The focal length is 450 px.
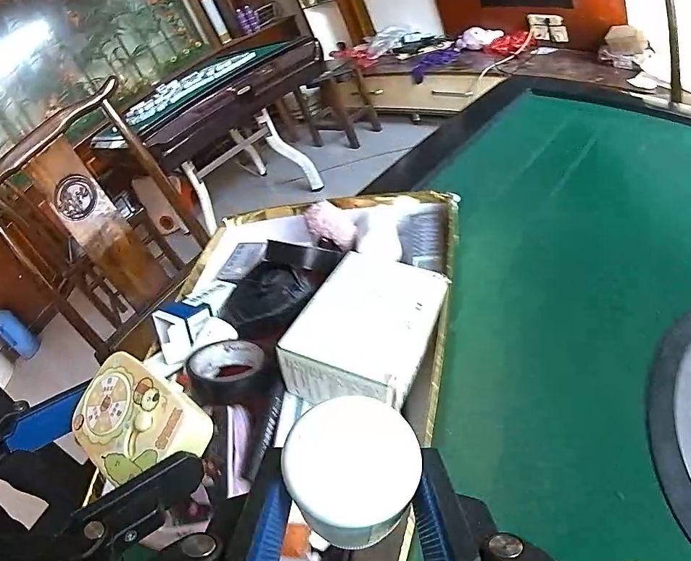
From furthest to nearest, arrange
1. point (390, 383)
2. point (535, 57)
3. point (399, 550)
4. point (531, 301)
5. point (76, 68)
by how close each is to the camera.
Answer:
1. point (76, 68)
2. point (535, 57)
3. point (531, 301)
4. point (390, 383)
5. point (399, 550)

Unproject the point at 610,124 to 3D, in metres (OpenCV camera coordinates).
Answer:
(0.317, -0.203, 0.456)

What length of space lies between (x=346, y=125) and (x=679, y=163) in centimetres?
205.4

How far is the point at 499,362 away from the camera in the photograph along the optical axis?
27.8 cm

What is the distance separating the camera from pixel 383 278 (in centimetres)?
29.1

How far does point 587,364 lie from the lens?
0.829 feet

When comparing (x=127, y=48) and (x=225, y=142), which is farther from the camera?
(x=127, y=48)

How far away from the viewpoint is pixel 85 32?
2.173m

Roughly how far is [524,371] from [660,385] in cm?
9.2

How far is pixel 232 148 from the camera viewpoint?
1881 millimetres

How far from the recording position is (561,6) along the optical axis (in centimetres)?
165.8

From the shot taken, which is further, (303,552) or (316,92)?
(316,92)

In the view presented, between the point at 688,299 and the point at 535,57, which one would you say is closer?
the point at 688,299

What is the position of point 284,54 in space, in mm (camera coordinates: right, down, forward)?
(-230, -880, 1571)

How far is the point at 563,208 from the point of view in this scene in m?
0.369

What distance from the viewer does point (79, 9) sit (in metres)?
2.080

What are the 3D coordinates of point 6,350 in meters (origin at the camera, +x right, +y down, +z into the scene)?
(-2.063, 0.335, 2.142)

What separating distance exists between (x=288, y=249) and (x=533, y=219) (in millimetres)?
212

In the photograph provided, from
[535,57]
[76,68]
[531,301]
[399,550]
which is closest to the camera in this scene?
[399,550]

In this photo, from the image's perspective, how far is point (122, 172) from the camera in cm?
196.6

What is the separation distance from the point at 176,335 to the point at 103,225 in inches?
29.61

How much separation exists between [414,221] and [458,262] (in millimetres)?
49

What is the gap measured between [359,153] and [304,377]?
211.2 cm
